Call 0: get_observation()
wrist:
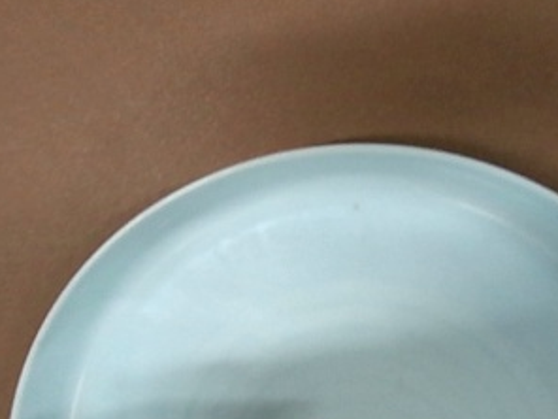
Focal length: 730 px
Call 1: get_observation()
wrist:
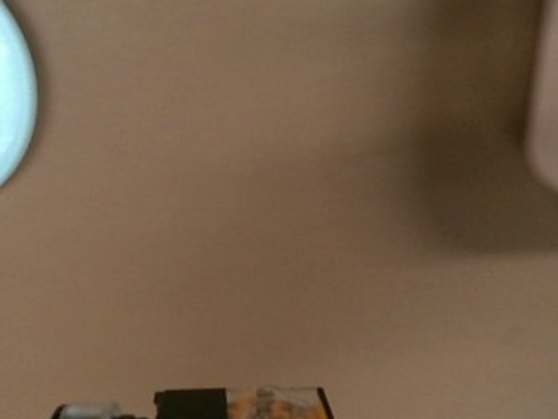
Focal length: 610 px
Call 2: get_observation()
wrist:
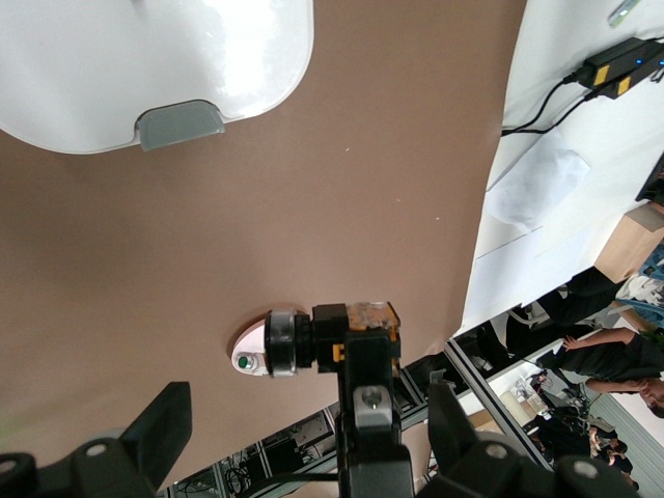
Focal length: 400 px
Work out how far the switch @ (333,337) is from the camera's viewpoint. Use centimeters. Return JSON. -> {"estimate_cm": 35.2}
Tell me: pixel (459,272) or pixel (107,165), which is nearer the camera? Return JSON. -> {"estimate": "pixel (107,165)"}
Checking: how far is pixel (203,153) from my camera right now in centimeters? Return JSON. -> {"estimate_cm": 49.7}
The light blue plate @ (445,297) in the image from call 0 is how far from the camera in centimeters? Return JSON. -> {"estimate_cm": 18.3}
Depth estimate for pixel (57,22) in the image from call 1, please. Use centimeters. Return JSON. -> {"estimate_cm": 42.0}
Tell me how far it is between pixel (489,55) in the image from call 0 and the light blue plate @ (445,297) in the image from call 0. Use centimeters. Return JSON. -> {"estimate_cm": 6.1}
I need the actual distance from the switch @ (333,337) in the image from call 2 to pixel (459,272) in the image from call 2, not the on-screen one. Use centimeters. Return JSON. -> {"estimate_cm": 70.5}
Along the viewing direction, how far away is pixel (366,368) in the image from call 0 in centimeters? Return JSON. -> {"estimate_cm": 18.9}
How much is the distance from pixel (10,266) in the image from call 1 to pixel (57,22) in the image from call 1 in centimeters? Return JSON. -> {"estimate_cm": 18.8}
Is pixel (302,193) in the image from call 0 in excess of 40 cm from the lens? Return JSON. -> {"estimate": false}
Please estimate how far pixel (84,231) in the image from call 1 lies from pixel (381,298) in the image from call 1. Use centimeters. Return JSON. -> {"estimate_cm": 25.3}
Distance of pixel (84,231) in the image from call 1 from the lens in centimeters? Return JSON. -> {"estimate_cm": 46.7}
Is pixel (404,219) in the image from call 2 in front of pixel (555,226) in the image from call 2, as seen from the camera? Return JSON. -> {"estimate": true}
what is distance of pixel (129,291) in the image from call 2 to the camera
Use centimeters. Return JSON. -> {"estimate_cm": 59.3}
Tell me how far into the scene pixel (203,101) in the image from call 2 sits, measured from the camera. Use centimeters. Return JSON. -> {"estimate_cm": 30.3}
